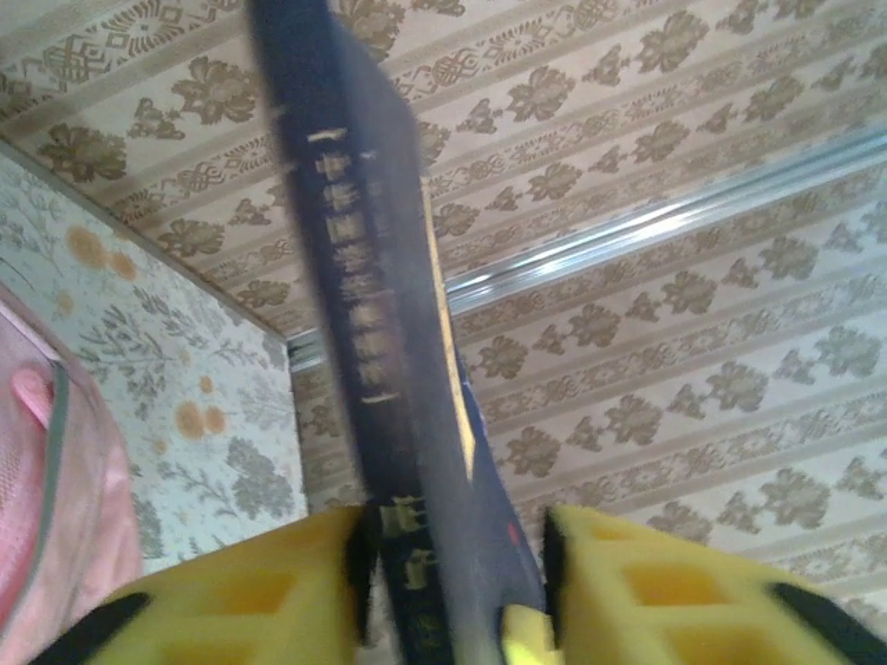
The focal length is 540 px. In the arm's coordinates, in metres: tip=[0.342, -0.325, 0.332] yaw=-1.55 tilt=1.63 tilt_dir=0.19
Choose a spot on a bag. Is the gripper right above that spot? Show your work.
Bag: pixel (42, 473)
Where the gripper would land: left of the picture
Offset right in the picture: about -0.006 m (measured parallel to the ground, though from here the point appears right of the landing spot)
Offset up in the picture: about 0.128 m
Picture right, in the arm's axes = (cos(yaw), sin(yaw)) = (cos(-1.55), sin(-1.55)) = (0.021, -1.000)
Picture up, in the arm's axes = (-sin(yaw), cos(yaw)) = (1.000, 0.021)
Move = offset right * picture right + offset up * picture up = -0.006 * (0.021, -1.000) + 0.128 * (1.000, 0.021) = (0.128, 0.009) m
Goal = tip + move = (0.342, -0.325) + (0.128, 0.009) = (0.470, -0.316) m
Length of the move = sqrt(0.128^2 + 0.009^2) = 0.128 m
Lined up (within 0.02 m)? 0.128 >= 0.02, so no
